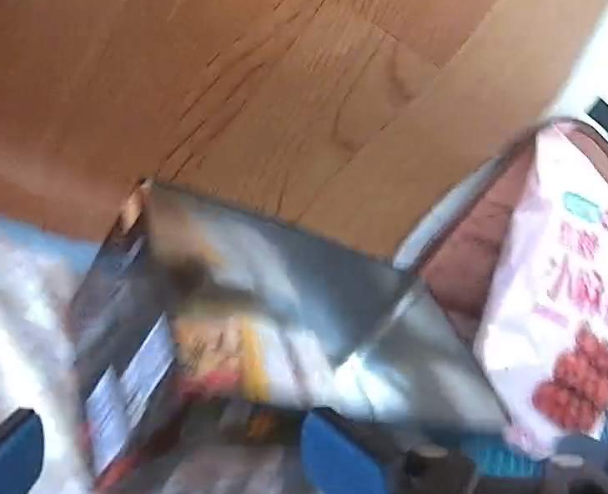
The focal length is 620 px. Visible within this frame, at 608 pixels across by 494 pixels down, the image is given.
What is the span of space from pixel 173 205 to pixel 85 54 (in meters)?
0.109

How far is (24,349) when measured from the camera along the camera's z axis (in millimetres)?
244

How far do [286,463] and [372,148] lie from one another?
8.82 inches

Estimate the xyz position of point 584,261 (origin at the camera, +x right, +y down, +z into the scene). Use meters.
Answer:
(0.202, 0.008, 0.413)

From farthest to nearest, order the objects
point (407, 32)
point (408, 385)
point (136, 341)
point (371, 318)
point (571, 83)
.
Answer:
point (571, 83) > point (407, 32) > point (371, 318) > point (408, 385) > point (136, 341)

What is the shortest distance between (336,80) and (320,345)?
0.171 meters

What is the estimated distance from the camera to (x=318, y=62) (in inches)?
13.43

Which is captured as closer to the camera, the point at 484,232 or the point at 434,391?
the point at 434,391

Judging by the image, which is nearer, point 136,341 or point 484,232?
point 136,341

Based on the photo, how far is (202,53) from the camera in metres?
0.322

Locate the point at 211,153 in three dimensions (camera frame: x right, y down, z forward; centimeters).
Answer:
(-5.5, -5.7, 37.1)

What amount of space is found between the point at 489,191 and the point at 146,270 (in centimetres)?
29.8

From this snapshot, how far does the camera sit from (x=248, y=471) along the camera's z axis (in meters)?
0.230

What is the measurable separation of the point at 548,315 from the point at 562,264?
35mm

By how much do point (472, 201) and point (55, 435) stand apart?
33.9cm

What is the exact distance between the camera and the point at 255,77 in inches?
13.41

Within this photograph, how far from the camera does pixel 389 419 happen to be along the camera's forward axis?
0.772ft

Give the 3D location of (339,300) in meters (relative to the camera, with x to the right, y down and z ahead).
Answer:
(0.017, 0.025, 0.291)

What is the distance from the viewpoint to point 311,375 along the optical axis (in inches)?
8.91

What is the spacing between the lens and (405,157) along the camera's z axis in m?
0.407

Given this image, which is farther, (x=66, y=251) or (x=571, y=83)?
(x=571, y=83)

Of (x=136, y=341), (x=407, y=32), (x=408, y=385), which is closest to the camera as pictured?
(x=136, y=341)

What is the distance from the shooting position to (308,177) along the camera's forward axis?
1.331 ft
